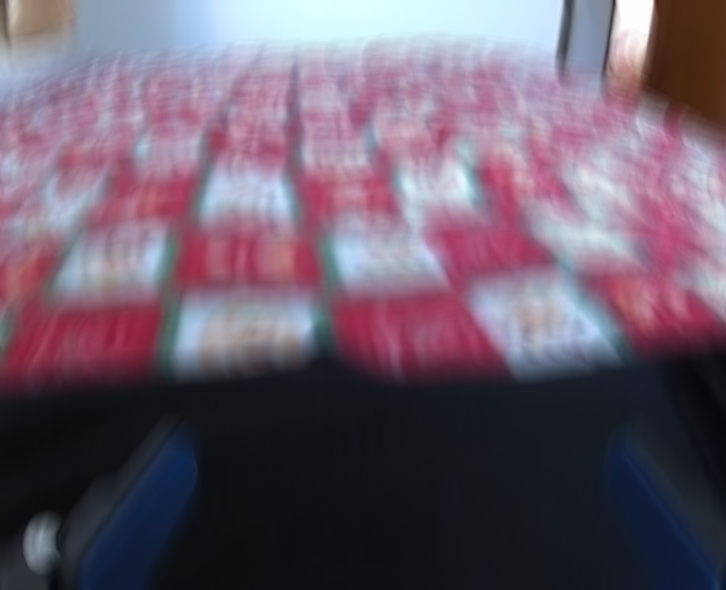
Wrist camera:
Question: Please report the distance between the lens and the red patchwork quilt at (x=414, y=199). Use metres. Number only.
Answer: 0.431

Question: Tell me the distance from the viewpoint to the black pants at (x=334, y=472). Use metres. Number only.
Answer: 0.172

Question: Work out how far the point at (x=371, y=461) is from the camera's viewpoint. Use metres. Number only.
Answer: 0.176

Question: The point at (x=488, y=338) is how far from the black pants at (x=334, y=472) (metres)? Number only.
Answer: 0.131

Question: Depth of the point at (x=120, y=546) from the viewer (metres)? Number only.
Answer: 0.069

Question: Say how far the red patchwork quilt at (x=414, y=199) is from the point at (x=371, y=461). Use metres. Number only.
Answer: 0.297

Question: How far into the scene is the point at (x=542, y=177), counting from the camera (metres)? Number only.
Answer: 0.483

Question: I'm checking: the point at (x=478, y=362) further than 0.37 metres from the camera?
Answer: No

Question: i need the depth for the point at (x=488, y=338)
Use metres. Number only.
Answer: 0.266

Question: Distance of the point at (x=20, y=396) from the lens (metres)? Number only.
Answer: 0.173

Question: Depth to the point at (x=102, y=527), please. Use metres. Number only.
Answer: 0.069

